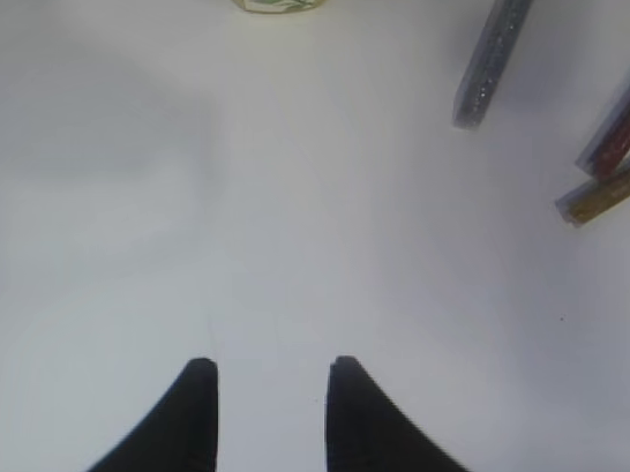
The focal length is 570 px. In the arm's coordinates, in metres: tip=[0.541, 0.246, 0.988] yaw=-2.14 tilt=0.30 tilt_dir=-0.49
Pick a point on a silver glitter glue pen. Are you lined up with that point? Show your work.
Silver glitter glue pen: pixel (511, 7)
Where the gripper would land: (276, 281)
Offset right in the picture ≈ 0.130 m
Offset up in the picture ≈ 0.155 m
Picture right, in the arm's axes = (cos(yaw), sin(yaw)) = (cos(-2.14), sin(-2.14)) = (-0.539, -0.842)
Picture up, in the arm's axes = (-sin(yaw), cos(yaw)) = (0.842, -0.539)
Move = offset right × picture right + offset up × picture up = 0.130 × (-0.539, -0.842) + 0.155 × (0.842, -0.539) = (0.060, -0.193) m
Target = tip + move = (0.541, 0.246) + (0.060, -0.193) = (0.601, 0.053) m
Length of the move = √(0.060² + (-0.193)²) = 0.202 m
Lined up (within 0.02 m)? 0.202 ≥ 0.02, so no
